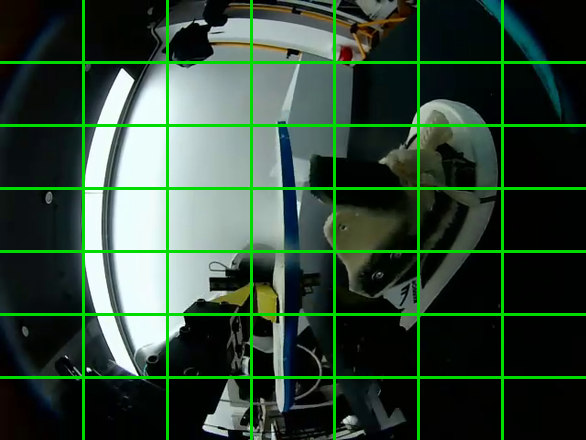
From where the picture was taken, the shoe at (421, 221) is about 11 cm away.
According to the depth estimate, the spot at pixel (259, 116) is 144 cm from the camera.
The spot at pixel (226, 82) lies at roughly 137 cm from the camera.
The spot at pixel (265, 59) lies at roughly 140 cm from the camera.
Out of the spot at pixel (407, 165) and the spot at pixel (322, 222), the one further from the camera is the spot at pixel (322, 222).
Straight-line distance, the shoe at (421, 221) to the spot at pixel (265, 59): 203 cm.
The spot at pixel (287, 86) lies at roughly 145 cm from the camera.
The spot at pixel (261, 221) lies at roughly 151 cm from the camera.
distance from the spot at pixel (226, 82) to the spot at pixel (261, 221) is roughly 132 cm
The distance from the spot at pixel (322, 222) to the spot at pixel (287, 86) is 153 cm.
